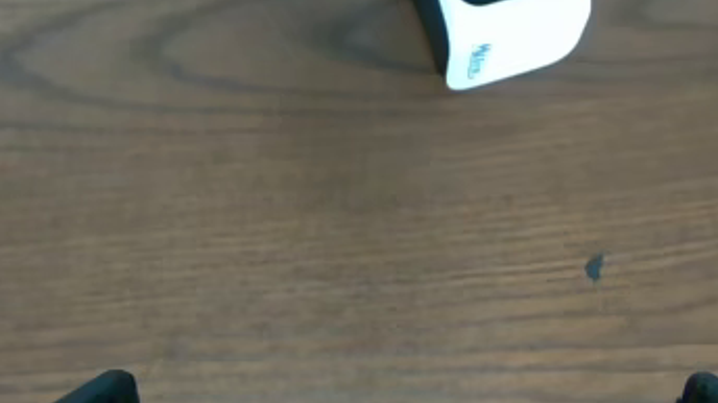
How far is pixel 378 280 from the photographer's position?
0.39 m

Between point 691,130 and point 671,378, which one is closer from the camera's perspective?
point 671,378

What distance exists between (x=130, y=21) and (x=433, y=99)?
191mm

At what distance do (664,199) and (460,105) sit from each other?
0.14 m

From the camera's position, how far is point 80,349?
37.1 cm

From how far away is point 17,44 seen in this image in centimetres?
41.3

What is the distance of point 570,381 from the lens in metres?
0.38

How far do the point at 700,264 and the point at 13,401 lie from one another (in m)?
0.39

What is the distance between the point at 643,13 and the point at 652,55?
3.1 centimetres

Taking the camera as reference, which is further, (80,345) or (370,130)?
(370,130)

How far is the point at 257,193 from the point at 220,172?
0.99 inches

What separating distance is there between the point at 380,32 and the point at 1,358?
281 mm

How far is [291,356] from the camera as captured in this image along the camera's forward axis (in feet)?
1.23

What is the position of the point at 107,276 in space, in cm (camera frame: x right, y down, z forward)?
(-13.7, 4.1, 38.2)

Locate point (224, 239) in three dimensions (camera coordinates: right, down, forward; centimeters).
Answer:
(-7.5, 2.1, 38.9)

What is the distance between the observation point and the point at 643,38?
1.419 feet

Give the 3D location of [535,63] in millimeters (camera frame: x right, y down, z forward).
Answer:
(109, -85, 411)

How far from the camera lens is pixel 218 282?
0.38 meters

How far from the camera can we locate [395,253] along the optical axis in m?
0.39

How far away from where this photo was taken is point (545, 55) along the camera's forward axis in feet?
1.33

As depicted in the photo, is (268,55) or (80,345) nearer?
(80,345)
